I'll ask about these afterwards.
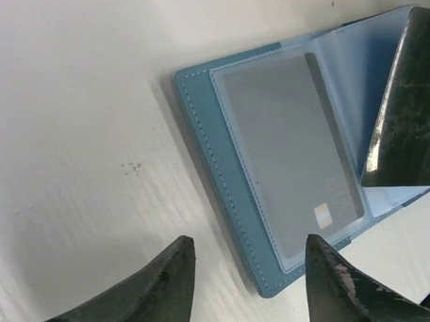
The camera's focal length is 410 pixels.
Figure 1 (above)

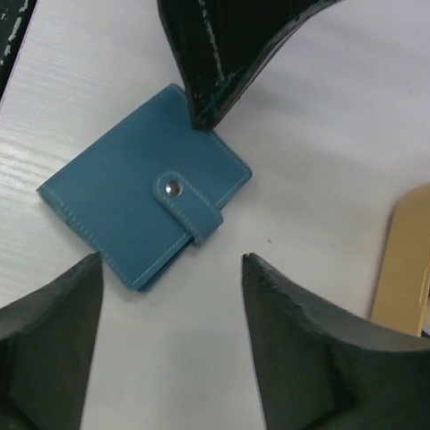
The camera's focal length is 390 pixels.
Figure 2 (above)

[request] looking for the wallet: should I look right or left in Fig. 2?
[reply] Left.
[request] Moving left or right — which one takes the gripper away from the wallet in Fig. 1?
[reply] Left.
